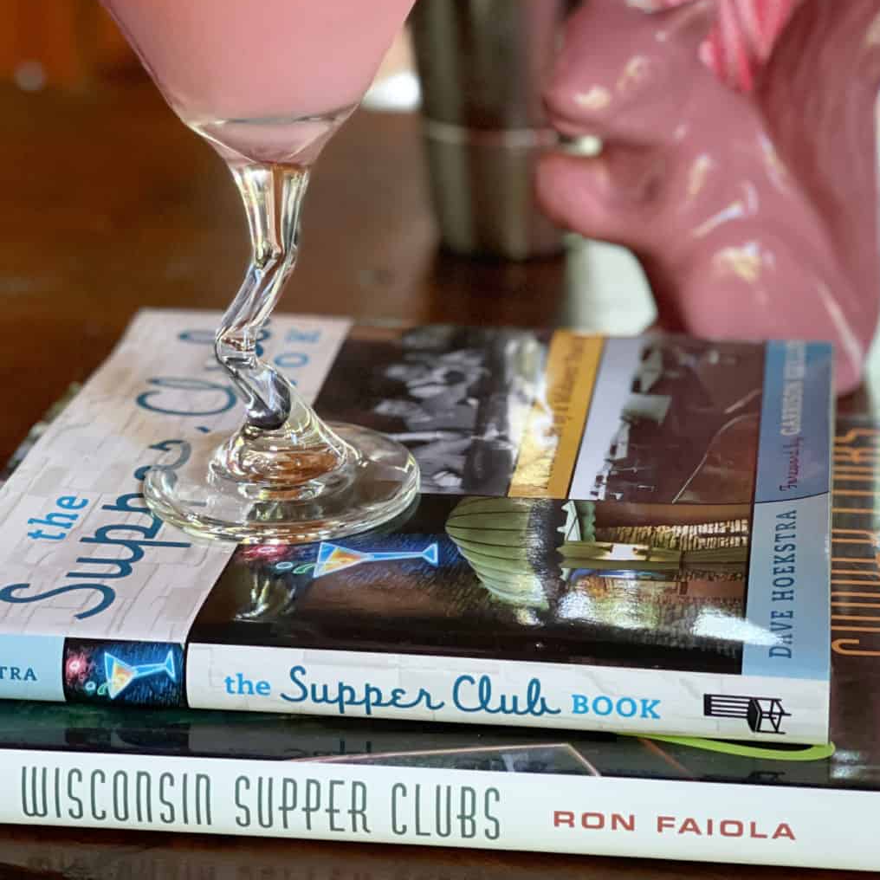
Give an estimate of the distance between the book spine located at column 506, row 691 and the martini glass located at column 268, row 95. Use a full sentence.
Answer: The real-world distance between the book spine located at column 506, row 691 and the martini glass located at column 268, row 95 is approximately 0.170 m.
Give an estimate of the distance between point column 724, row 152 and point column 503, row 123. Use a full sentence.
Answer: The real-world distance between point column 724, row 152 and point column 503, row 123 is approximately 0.152 m.
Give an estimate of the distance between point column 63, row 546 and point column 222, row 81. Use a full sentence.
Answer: The real-world distance between point column 63, row 546 and point column 222, row 81 is approximately 0.125 m.
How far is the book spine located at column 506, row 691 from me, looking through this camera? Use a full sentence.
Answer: In camera coordinates, the book spine located at column 506, row 691 has a depth of 0.619 m.
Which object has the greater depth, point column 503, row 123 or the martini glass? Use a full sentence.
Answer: Out of point column 503, row 123 and the martini glass, the one further from the camera is point column 503, row 123.
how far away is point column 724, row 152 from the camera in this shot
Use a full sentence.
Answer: The distance between the camera and point column 724, row 152 comes out to 0.822 m.
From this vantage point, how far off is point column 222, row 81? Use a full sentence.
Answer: The depth of point column 222, row 81 is 0.685 m.
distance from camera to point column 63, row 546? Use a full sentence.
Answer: The image puts point column 63, row 546 at a depth of 0.665 m.
